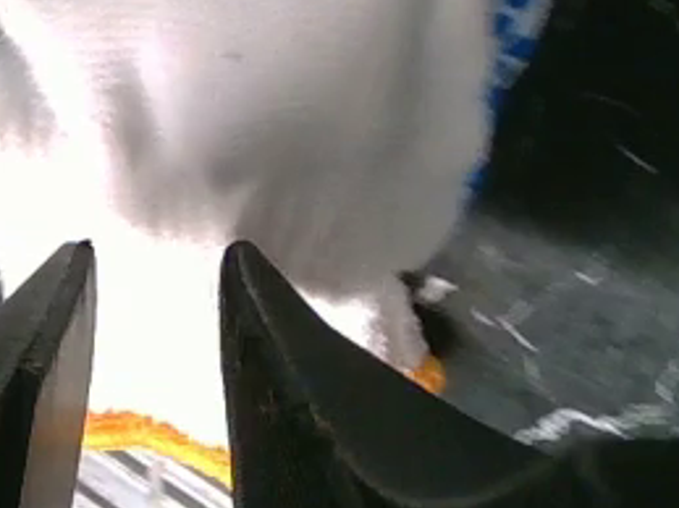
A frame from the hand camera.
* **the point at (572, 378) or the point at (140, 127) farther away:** The point at (572, 378)
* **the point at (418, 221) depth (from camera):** 13.9 cm
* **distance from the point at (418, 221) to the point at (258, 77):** 2.9 cm
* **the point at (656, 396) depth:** 15.9 cm
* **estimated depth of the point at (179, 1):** 12.7 cm
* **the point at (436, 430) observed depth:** 8.4 cm
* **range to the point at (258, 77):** 12.8 cm
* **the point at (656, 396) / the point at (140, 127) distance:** 8.3 cm
